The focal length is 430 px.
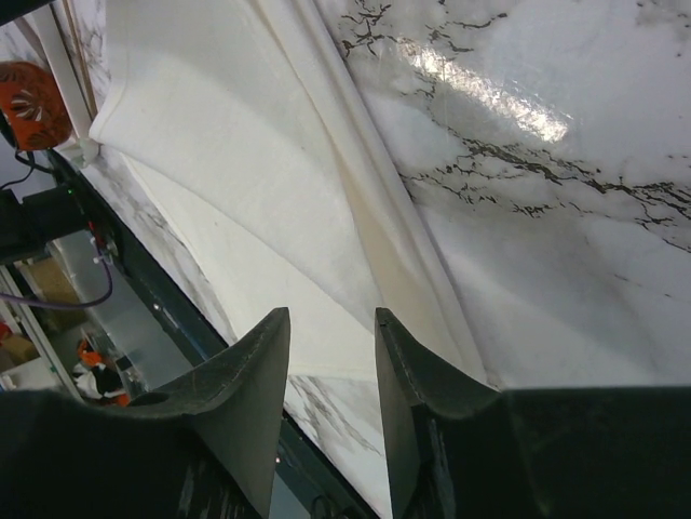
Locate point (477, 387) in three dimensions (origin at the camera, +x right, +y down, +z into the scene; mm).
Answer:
(24, 24, 79)

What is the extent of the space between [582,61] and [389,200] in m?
0.08

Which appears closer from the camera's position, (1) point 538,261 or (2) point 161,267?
(1) point 538,261

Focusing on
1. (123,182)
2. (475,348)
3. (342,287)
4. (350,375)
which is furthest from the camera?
(123,182)

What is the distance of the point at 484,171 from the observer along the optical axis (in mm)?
143

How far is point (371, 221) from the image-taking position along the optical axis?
0.603ft

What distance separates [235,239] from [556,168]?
0.713ft

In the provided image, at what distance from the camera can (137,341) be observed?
0.74 meters

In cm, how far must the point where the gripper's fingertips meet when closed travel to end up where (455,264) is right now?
5.6

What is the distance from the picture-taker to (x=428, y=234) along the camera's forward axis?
0.17 metres

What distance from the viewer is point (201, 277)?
0.39 metres

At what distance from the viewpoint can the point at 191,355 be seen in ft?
1.70

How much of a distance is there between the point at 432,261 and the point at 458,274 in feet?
0.04

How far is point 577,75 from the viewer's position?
112 millimetres

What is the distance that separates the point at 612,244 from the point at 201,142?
231 mm

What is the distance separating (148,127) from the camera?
0.30 meters

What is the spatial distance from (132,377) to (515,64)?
1019 mm

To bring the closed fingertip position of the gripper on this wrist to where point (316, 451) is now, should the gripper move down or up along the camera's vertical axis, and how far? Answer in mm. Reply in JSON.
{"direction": "down", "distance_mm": 147}

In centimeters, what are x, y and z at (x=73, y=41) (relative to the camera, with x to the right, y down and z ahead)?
(-23.3, -18.6, 35.5)

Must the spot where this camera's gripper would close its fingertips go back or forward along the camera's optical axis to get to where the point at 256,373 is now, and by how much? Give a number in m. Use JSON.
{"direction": "back", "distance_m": 0.054}

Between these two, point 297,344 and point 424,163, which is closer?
point 424,163

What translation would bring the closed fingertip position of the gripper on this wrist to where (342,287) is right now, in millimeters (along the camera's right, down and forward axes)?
(3, -6, 78)

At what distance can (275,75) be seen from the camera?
0.19 metres

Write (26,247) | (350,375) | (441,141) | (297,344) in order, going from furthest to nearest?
(26,247) > (297,344) > (350,375) > (441,141)

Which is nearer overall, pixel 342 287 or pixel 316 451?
pixel 342 287

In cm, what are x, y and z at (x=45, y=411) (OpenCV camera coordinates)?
(-2.6, 1.3, 3.5)

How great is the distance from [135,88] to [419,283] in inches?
9.70
